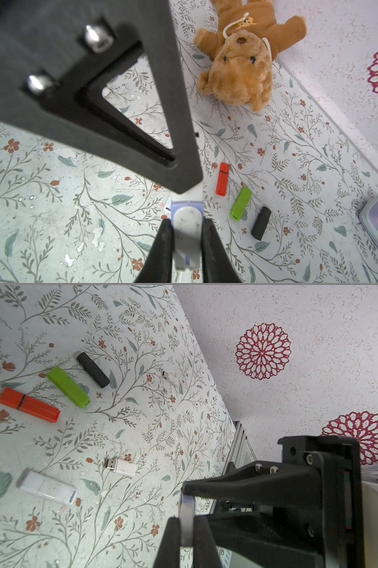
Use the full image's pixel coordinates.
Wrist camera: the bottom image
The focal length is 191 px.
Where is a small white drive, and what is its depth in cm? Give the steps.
Position in the image: (121, 466)
Endpoints: (106, 461), (136, 471)
Size in pixels = √((136 − 106)² + (471 − 461)²) = 32 px
Actual size ≈ 4.7 cm
Distance from the camera = focal length × actual size ÷ size in pixels = 191 × 4.7 ÷ 32 = 28.1 cm
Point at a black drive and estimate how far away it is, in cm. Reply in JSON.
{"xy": [93, 369], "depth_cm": 27.9}
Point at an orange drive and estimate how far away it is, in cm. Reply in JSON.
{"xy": [28, 405], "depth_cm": 20.9}
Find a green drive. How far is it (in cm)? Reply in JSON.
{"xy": [68, 387], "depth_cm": 24.6}
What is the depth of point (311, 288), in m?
0.522
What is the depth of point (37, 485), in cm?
19.8
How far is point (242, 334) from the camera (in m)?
0.641
